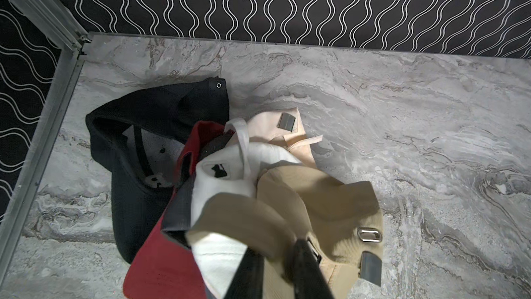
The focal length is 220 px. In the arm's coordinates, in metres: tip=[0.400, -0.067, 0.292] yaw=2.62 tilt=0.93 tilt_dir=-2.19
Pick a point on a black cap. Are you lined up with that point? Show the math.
Black cap: pixel (146, 145)
Where the gripper would land if lowered straight down: (279, 252)
Offset right in the image ≈ -0.189 m
Offset up in the image ≈ 0.140 m
Image right, in the arm's axes = (cos(yaw), sin(yaw)) = (cos(2.62), sin(2.62)) = (-0.867, 0.498)
Image up, in the arm's axes = (-sin(yaw), cos(yaw)) = (-0.498, -0.867)
Move = offset right × image right + offset up × image up = -0.189 × (-0.867, 0.498) + 0.140 × (-0.498, -0.867) = (0.094, -0.216) m
Target = tip + move = (0.400, -0.067) + (0.094, -0.216) = (0.494, -0.283) m
Distance to move = √(0.094² + (-0.216)²) = 0.236 m
Lined up (within 0.02 m)? 0.236 ≥ 0.02, so no
